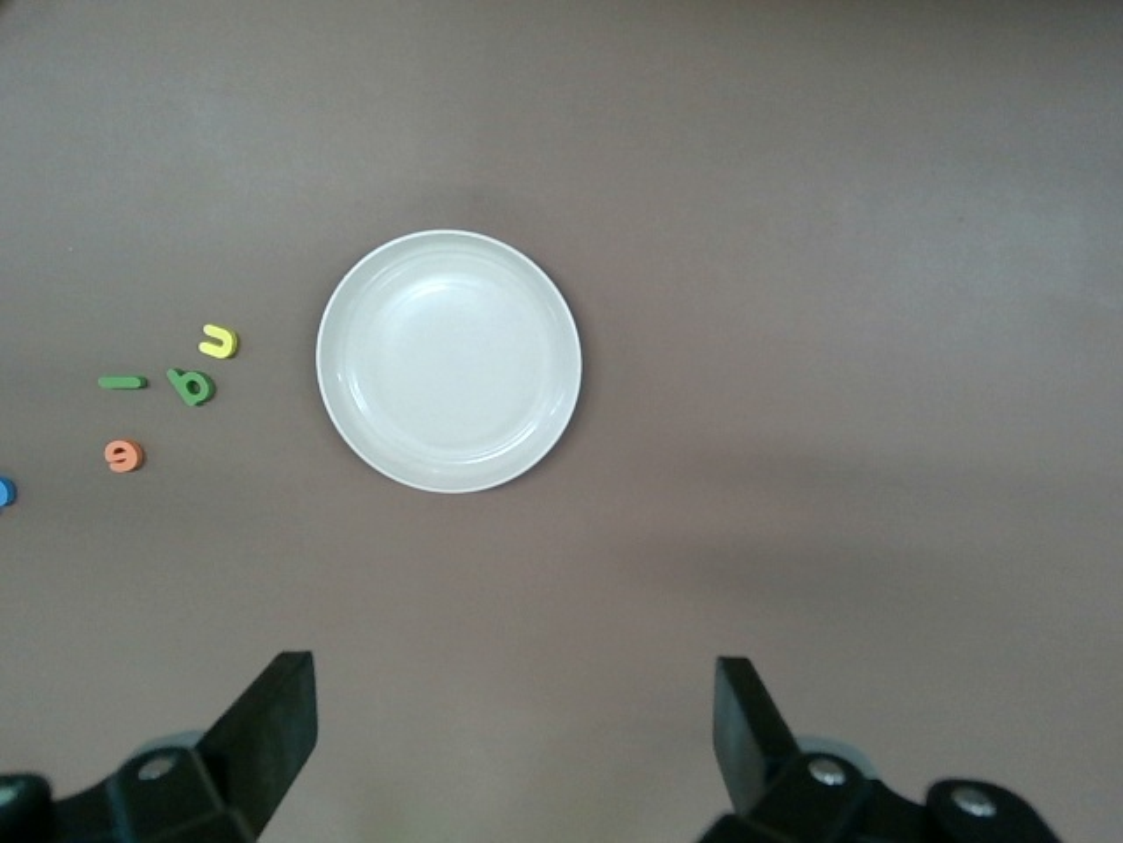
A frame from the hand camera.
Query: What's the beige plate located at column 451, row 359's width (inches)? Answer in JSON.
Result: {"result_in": 7.9}
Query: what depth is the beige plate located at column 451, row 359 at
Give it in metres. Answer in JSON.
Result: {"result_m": 0.531}
